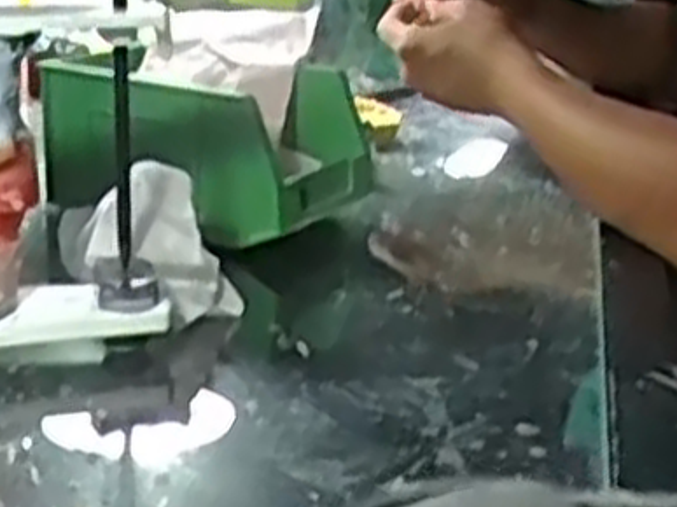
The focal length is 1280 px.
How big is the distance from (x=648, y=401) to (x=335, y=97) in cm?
28.7

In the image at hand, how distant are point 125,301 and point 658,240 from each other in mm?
314

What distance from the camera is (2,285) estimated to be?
52.0cm

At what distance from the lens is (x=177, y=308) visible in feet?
1.88

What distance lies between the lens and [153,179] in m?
0.58

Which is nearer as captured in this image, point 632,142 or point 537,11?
point 632,142

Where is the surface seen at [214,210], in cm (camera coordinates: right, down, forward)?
(-6.8, -2.3, 69.7)

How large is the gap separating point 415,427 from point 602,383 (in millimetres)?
93

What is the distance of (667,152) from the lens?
0.69 m

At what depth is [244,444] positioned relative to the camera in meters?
0.47

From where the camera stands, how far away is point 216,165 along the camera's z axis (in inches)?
27.28

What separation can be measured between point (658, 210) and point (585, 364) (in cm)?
15.5

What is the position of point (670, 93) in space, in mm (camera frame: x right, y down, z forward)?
(319, -154, 1247)

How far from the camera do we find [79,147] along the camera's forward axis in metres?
0.71

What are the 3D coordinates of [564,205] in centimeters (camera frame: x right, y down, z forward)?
(14.3, -3.1, 82.0)

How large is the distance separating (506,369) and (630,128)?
246 mm

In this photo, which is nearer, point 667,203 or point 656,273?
point 667,203

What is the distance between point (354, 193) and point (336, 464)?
0.965 ft

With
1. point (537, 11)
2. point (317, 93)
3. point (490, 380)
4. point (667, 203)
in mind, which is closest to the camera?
point (490, 380)

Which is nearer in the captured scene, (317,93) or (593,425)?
(593,425)

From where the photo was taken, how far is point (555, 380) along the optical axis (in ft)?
1.78

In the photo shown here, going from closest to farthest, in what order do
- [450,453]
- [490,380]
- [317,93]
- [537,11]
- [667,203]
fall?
[450,453] < [490,380] < [667,203] < [317,93] < [537,11]

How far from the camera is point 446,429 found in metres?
0.50
